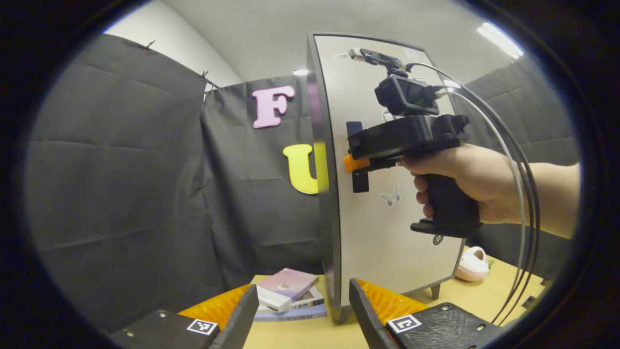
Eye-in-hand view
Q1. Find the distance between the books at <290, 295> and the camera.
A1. Looks like 49.0 cm.

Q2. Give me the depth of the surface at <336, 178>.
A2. 37.5 cm or so.

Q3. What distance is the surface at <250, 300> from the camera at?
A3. I'd say 10.2 cm.

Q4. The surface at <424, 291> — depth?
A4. The camera is 48.9 cm from the surface at <424, 291>.

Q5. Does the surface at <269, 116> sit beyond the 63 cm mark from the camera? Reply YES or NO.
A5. YES

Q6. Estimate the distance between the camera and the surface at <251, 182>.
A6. About 98.7 cm.

